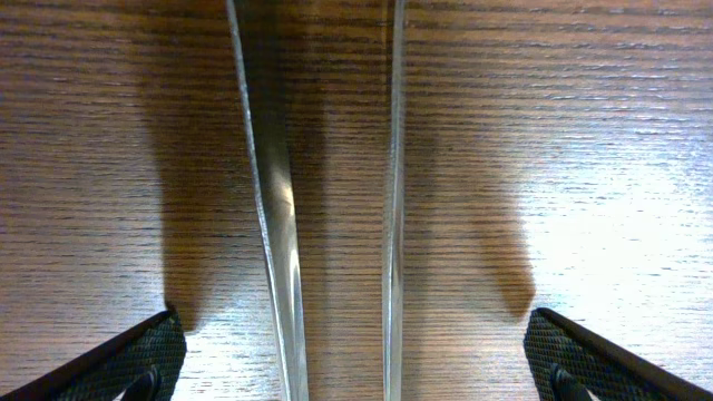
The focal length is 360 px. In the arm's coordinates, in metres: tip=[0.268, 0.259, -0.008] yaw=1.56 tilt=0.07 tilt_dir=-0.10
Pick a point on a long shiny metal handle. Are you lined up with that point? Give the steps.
Long shiny metal handle: pixel (293, 363)
Spot straight below the gripper: (354, 319)
Offset right in the picture ≈ -0.018 m
Offset up in the picture ≈ -0.019 m
Picture right, in the arm's axes = (cos(yaw), sin(yaw)) = (cos(1.56), sin(1.56)) = (0.011, 1.000)
Picture up, in the arm's axes = (-sin(yaw), cos(yaw)) = (-1.000, 0.011)
Move = offset right × picture right + offset up × picture up = -0.018 × (0.011, 1.000) + (-0.019) × (-1.000, 0.011) = (0.019, -0.018) m
Target = tip + move = (0.268, 0.259) + (0.019, -0.018) = (0.287, 0.241) m
Length of the move = √(0.019² + (-0.018)²) = 0.026 m
Lined up (within 0.02 m)? 0.026 ≥ 0.02, so no
